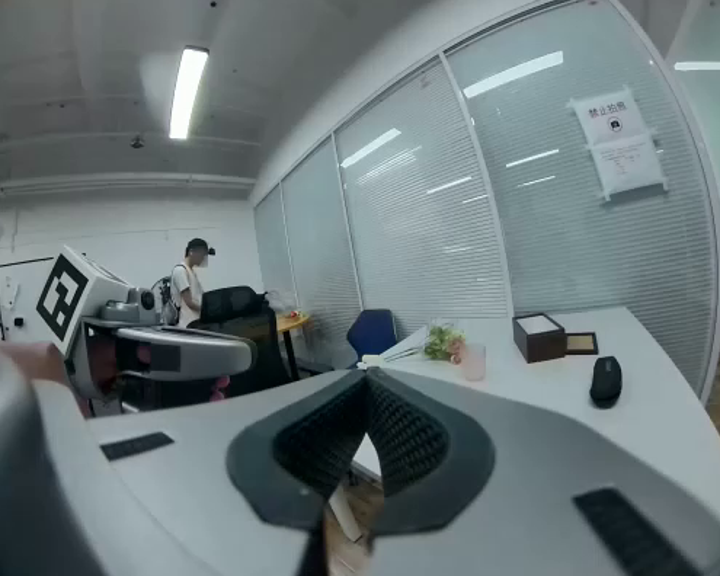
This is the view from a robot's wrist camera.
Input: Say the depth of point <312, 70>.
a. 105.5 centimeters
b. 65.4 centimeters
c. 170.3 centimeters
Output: c.
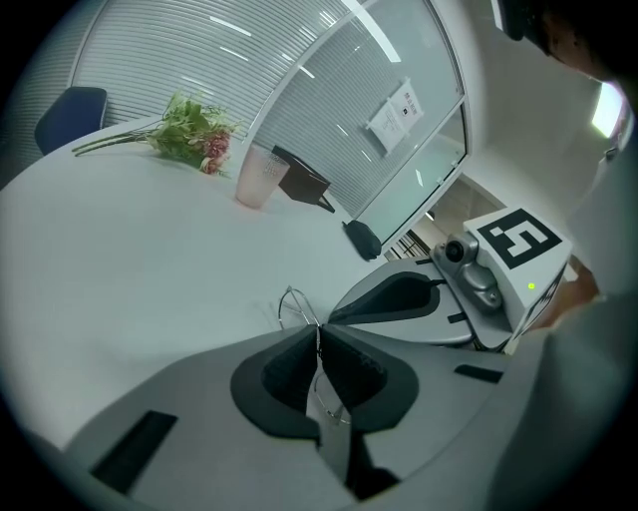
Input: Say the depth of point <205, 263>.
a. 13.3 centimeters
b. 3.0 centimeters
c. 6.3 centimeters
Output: a.
